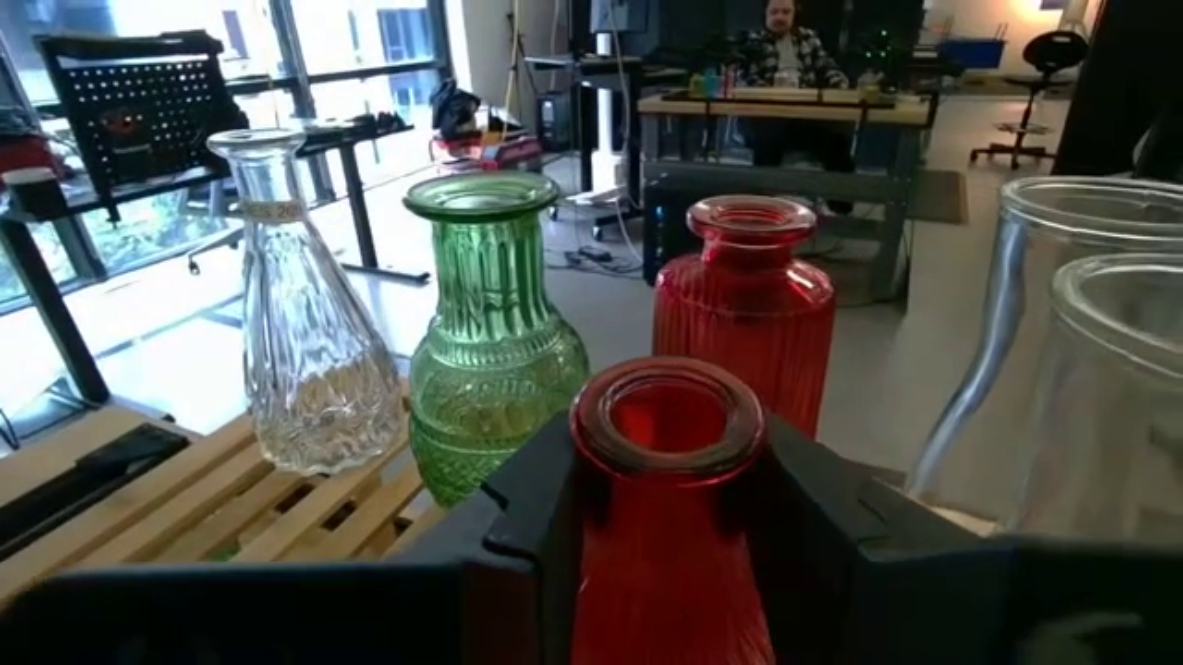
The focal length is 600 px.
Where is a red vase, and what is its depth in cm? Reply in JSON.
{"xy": [745, 298], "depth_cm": 15.8}
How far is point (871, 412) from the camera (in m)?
2.059
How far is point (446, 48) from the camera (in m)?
4.624
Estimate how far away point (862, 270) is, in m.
3.131
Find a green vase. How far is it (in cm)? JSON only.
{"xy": [500, 362], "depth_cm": 19.8}
